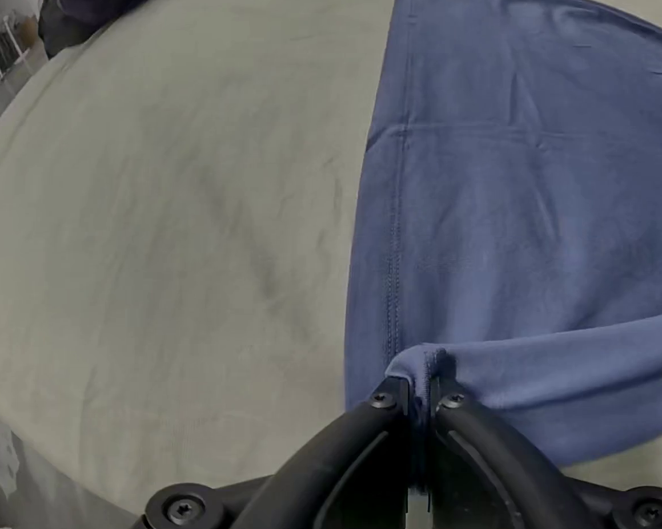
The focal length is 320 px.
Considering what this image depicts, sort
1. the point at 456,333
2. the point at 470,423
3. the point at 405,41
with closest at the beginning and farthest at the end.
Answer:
the point at 470,423 < the point at 456,333 < the point at 405,41

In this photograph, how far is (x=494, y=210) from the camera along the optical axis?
14.0 centimetres

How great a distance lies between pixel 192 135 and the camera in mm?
190

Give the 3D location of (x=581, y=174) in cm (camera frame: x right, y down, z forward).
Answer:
(13.8, -5.0, 13.8)

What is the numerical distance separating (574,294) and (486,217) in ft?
0.19

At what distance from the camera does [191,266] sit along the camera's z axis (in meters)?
0.15

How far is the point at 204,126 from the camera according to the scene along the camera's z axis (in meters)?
0.19

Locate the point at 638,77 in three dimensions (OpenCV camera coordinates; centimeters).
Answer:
(24.5, -15.7, 15.1)

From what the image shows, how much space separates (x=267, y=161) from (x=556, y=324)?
0.536 ft

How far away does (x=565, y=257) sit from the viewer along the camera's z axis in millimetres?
127

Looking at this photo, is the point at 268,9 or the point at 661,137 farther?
the point at 268,9

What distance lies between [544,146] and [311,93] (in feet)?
0.47

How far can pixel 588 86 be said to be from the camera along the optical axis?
0.16 m

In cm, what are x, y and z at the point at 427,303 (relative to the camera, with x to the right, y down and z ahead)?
(4.0, 1.7, 13.1)

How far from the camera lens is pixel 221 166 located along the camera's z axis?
0.17 metres

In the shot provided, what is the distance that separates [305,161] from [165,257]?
0.09 m

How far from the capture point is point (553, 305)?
122 mm

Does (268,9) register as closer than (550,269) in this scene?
No

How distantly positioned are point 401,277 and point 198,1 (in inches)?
18.48

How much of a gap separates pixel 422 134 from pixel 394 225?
0.06 meters

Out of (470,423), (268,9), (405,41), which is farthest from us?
(268,9)

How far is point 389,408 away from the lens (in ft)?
0.29
